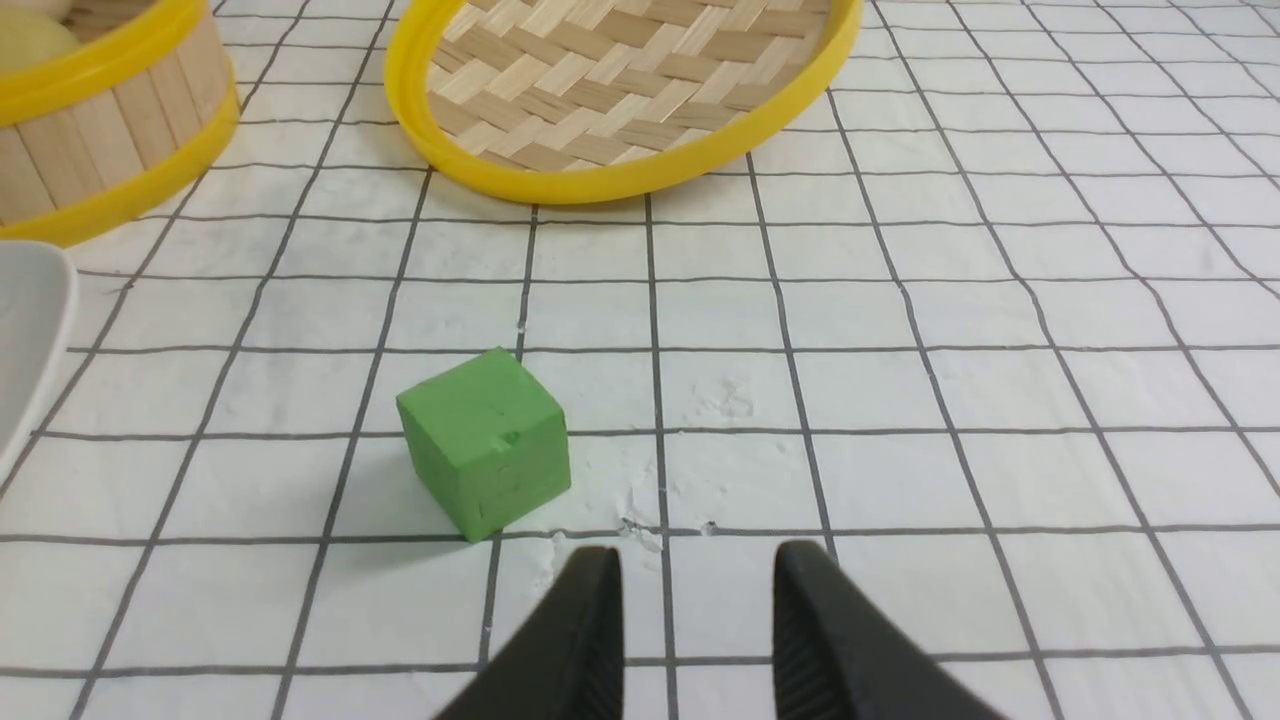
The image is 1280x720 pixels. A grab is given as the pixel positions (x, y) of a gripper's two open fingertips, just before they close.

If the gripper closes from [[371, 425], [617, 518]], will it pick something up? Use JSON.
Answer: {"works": true}

